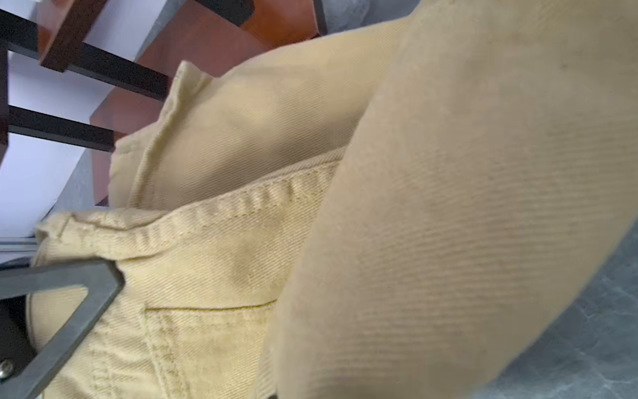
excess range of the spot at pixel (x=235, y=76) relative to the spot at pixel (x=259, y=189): 6.1 centimeters
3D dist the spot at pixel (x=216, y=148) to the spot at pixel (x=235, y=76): 4.4 centimeters
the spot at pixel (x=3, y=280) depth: 13.7 centimeters
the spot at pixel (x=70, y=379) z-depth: 14.8 centimeters
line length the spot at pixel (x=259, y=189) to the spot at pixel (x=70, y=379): 13.2 centimeters
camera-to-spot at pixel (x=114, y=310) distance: 14.5 centimeters
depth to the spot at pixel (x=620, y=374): 16.8 centimeters
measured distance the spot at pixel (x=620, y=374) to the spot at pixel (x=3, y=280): 29.3 centimeters
